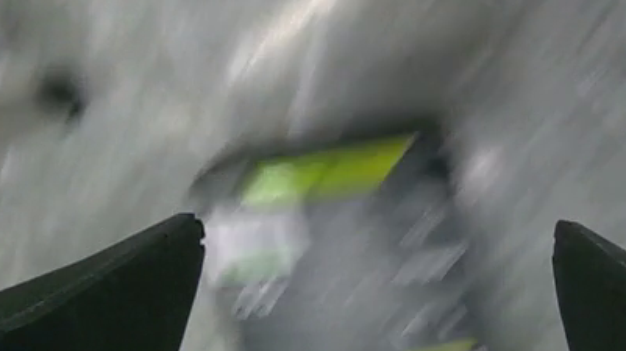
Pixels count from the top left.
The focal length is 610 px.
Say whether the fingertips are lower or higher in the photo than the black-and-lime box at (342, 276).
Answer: The fingertips are higher in the photo.
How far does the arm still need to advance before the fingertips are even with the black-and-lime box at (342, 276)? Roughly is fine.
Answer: 3 centimetres from the fingertips.
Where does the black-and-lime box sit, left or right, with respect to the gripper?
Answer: Pretty sure it's left.
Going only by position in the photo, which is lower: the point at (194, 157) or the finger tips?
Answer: The finger tips are lower in the photo.
